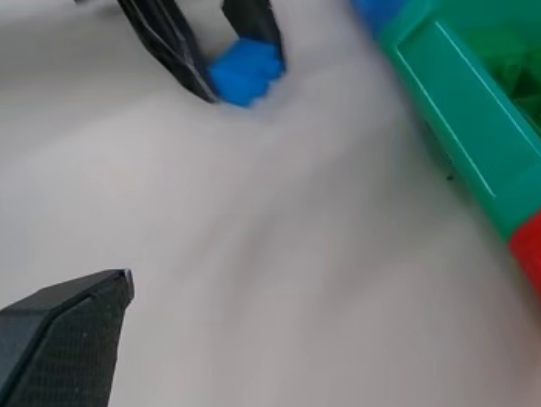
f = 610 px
**depth check: the surface at (370, 321) beyond the surface at (224, 115)? True or false?**
False.

**Which one is closer up, the surface at (78, 0) or the surface at (183, 302)?**
the surface at (183, 302)

**What is the distance between the camera and the surface at (495, 345) in m?**
Maybe 0.202 m.

